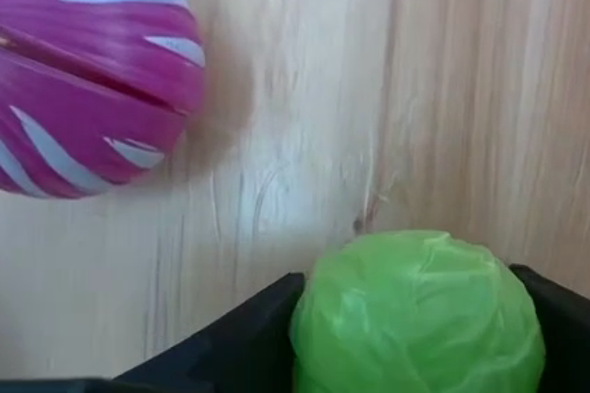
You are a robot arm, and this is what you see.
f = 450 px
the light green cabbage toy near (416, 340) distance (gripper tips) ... 4 cm
